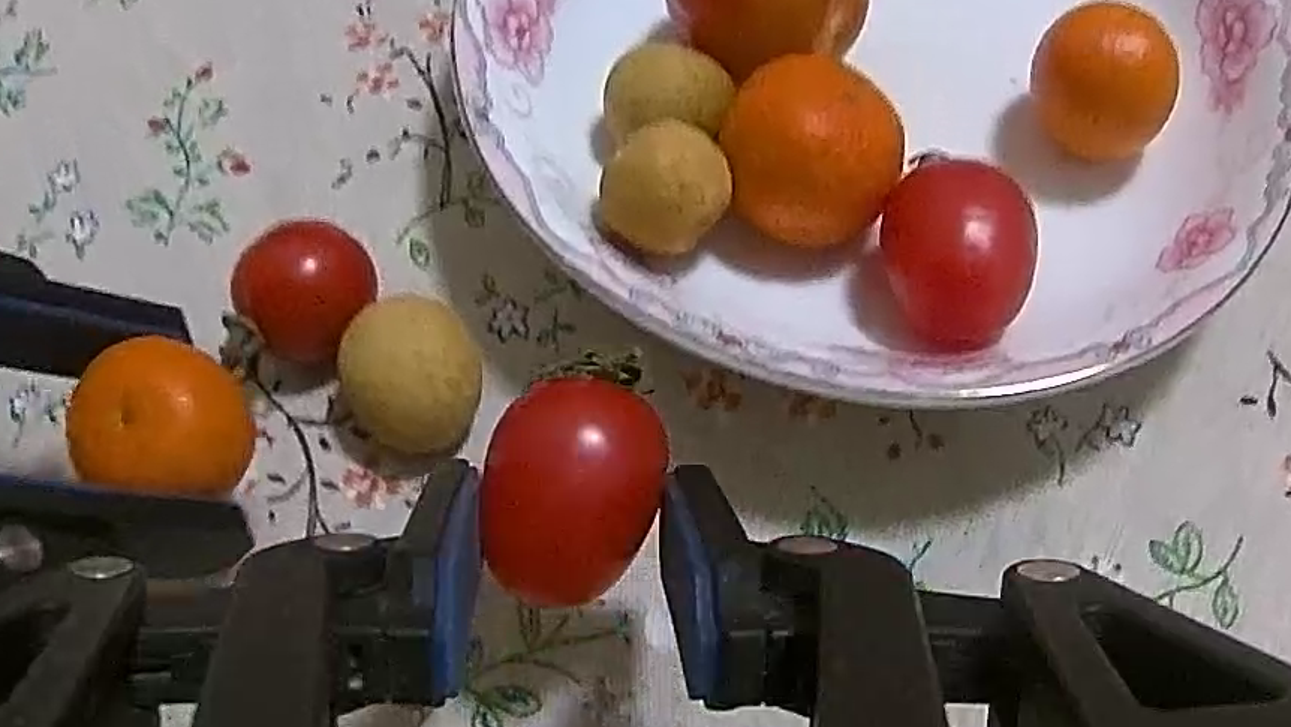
the mandarin at (807, 134) est. width = 3.3 centimeters.
3D dist the mandarin at (807, 134) to the red tomato at (574, 472) = 8.4 centimeters.
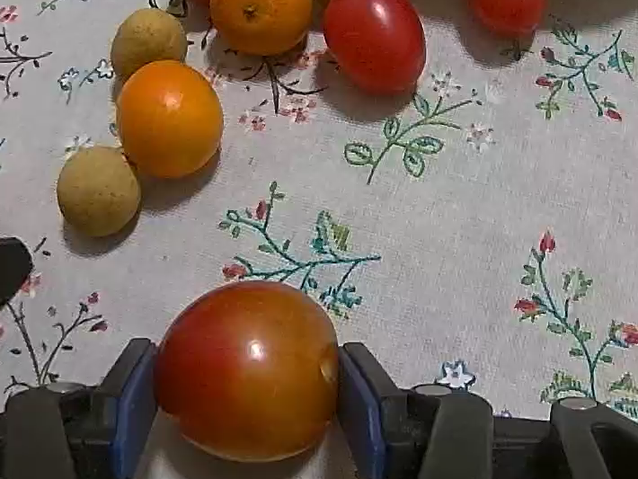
the orange at (170, 110) est. width = 3.0 centimeters.
3D dist the orange at (170, 110) to the red tomato at (374, 33) = 6.1 centimeters.
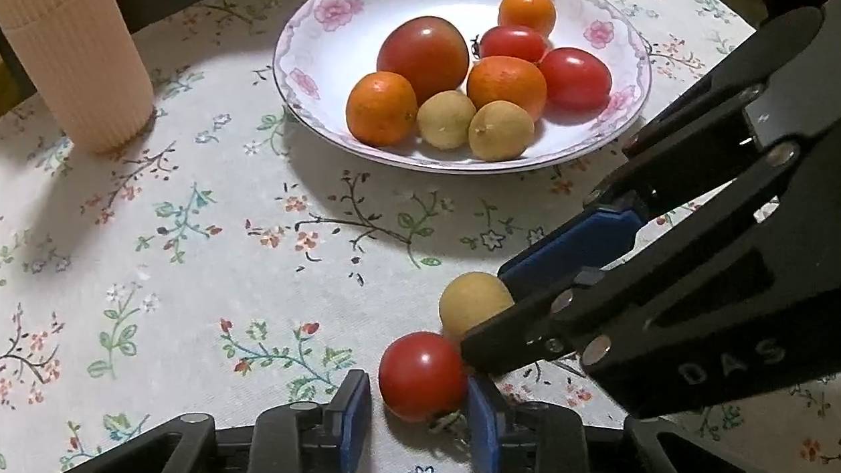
the red tomato at (423, 373) est. width = 2.6 centimeters.
3D dist the tan fruit at (501, 129) to the red tomato at (423, 373) = 9.7 centimeters.
